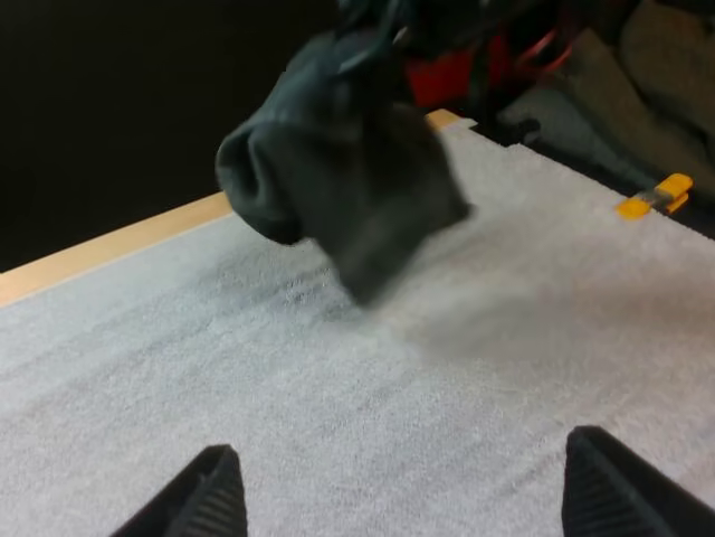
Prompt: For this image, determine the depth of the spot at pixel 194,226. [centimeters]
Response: About 62.4 cm.

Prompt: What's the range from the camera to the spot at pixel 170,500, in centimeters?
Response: The depth is 8.4 cm.

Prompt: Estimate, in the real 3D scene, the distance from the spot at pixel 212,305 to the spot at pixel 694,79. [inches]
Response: Just about 29.4 in.

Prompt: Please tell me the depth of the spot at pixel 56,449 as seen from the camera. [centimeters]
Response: 43.6 cm, roughly.

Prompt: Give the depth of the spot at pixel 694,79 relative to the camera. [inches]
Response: The depth is 36.8 in.

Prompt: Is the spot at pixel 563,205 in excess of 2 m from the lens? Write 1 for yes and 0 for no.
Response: 0

